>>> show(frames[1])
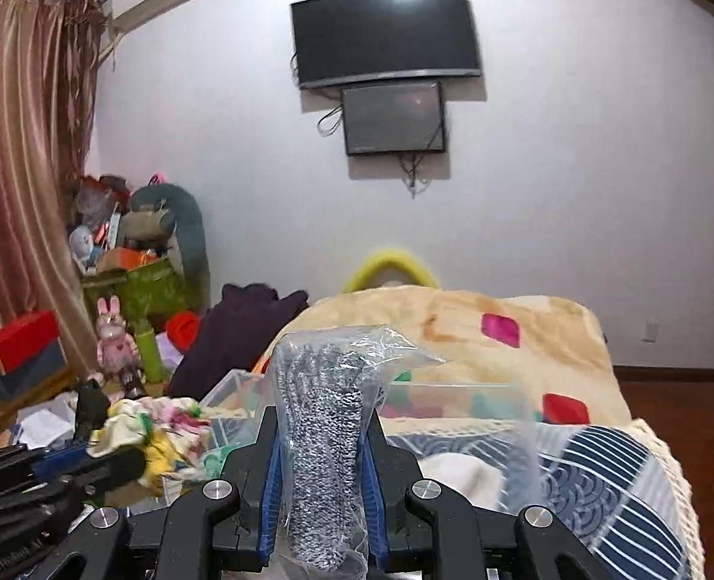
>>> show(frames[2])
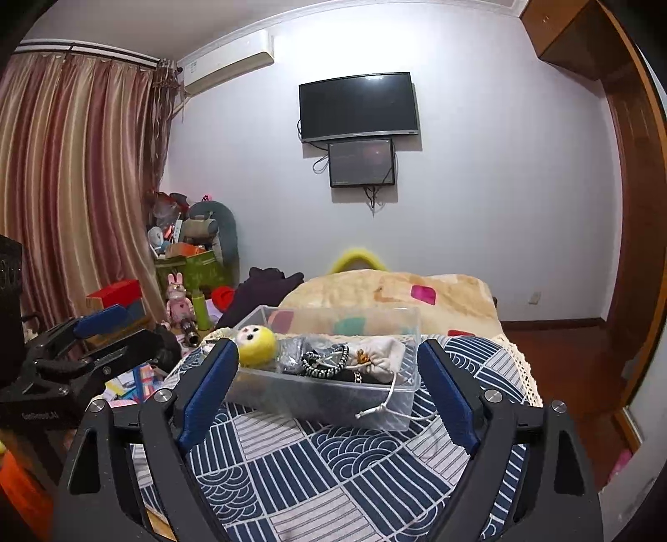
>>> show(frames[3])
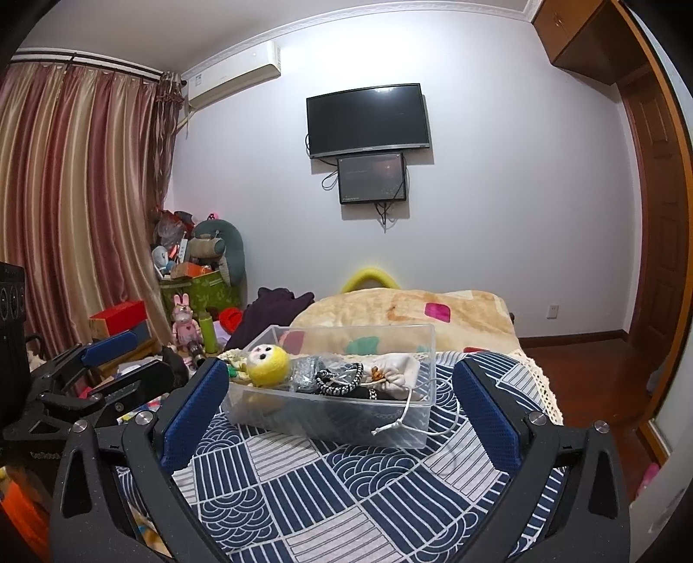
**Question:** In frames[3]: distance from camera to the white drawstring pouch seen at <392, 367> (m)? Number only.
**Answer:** 0.264

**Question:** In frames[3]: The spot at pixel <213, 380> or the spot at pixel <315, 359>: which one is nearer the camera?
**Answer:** spot at pixel <213, 380>

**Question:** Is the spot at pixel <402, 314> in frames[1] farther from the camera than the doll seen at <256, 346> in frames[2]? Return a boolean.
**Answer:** True

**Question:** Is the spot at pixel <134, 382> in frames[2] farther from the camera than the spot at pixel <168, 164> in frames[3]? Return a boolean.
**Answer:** False

